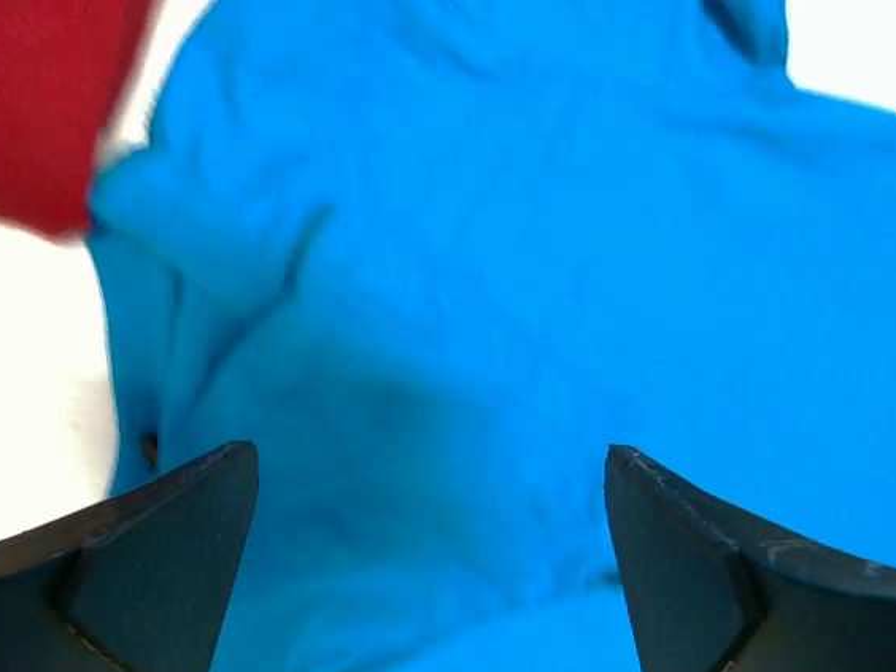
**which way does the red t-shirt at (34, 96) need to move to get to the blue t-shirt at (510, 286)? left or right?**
right

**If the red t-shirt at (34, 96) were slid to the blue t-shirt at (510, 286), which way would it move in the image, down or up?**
down

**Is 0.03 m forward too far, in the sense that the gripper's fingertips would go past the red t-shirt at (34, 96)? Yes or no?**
No.

